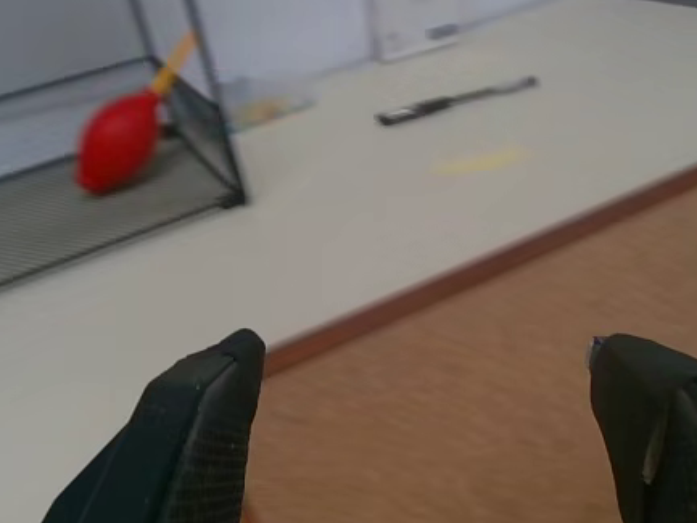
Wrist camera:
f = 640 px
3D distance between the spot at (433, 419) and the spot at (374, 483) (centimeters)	3.7
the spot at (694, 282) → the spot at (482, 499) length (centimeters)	15.8
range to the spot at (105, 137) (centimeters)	47.3
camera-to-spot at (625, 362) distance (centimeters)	8.5
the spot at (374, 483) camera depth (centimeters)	22.8
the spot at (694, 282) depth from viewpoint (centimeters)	29.2
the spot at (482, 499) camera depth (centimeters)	21.5
